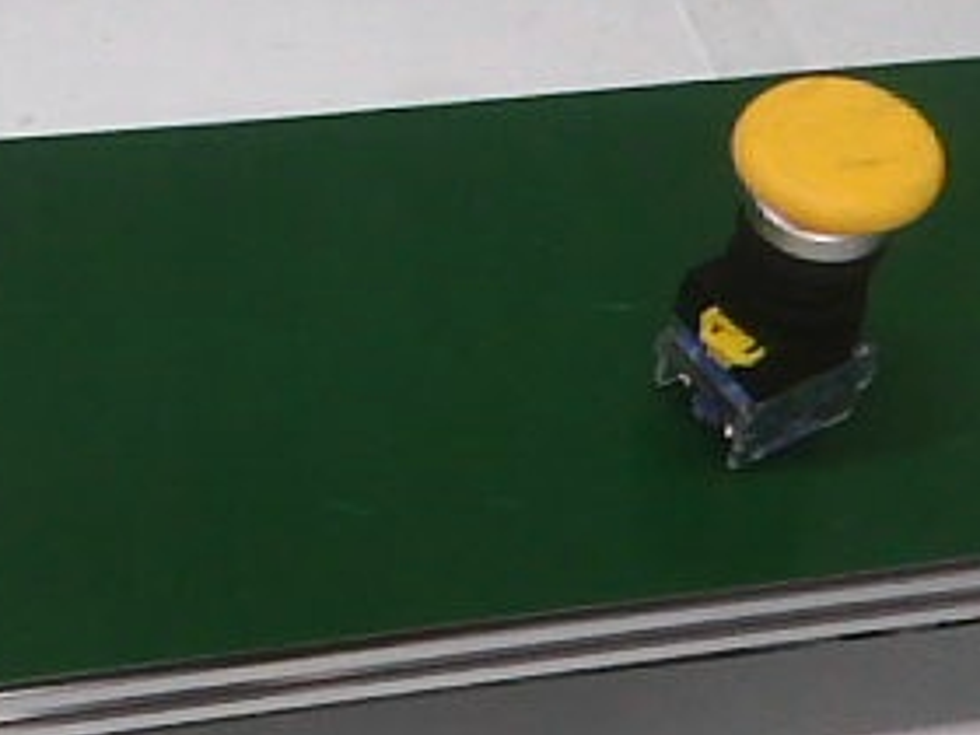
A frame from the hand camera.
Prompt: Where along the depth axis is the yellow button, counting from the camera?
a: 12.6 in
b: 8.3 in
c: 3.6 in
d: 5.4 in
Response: a

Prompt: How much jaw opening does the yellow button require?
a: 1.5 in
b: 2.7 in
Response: a

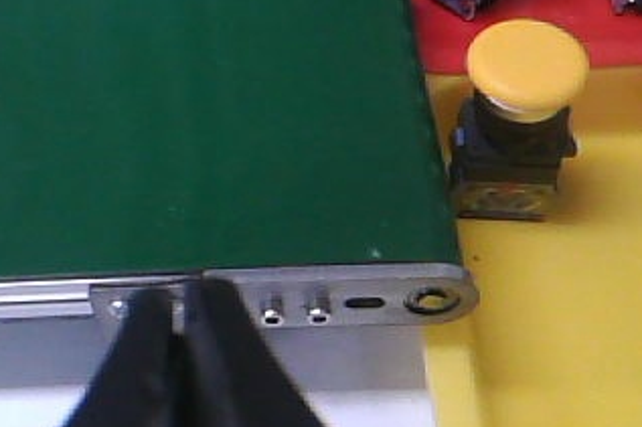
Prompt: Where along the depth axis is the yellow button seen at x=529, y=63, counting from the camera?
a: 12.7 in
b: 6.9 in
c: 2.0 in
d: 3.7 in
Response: a

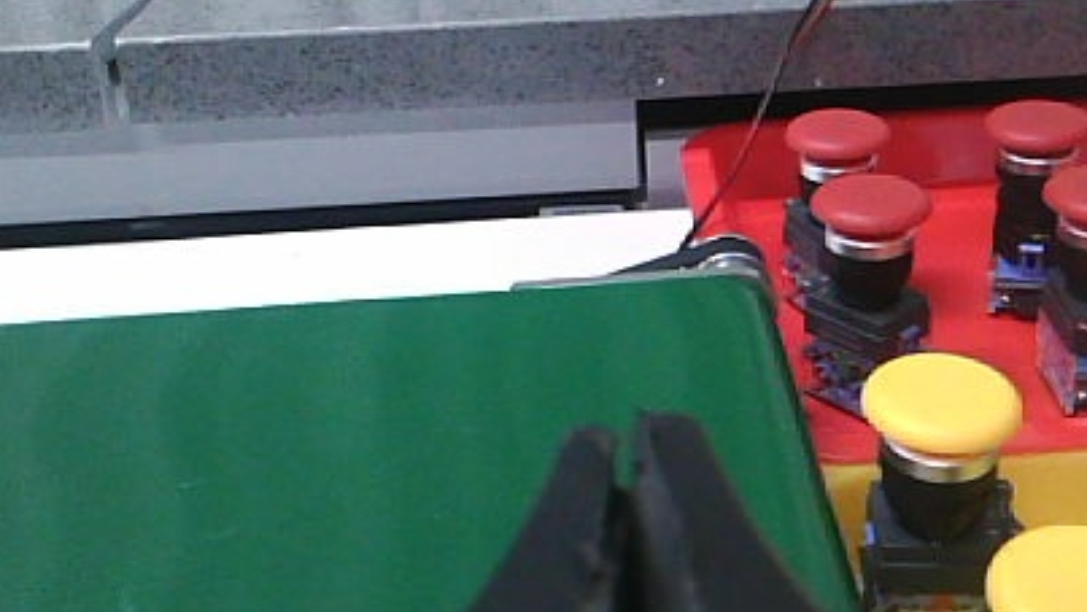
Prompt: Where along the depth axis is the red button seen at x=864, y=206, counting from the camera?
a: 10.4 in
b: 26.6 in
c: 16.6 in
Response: c

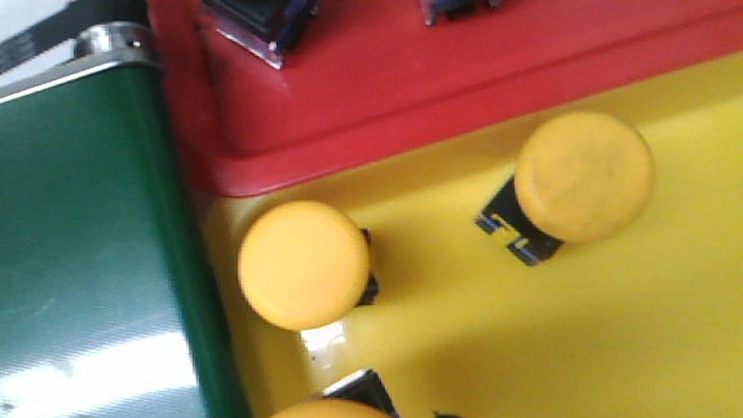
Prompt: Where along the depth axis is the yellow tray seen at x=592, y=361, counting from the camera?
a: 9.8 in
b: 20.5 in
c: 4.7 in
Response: a

